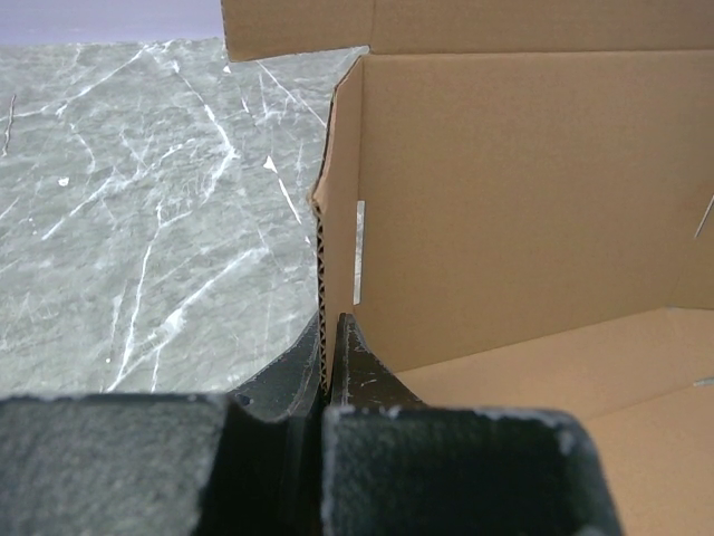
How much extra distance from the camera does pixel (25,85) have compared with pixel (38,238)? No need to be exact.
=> 13 cm
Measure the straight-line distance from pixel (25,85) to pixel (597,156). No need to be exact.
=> 54 cm
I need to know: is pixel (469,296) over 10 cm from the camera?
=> Yes
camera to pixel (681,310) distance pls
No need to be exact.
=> 33 cm
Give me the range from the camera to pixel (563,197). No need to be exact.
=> 22 cm
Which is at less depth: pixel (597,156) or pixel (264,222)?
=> Pixel (597,156)
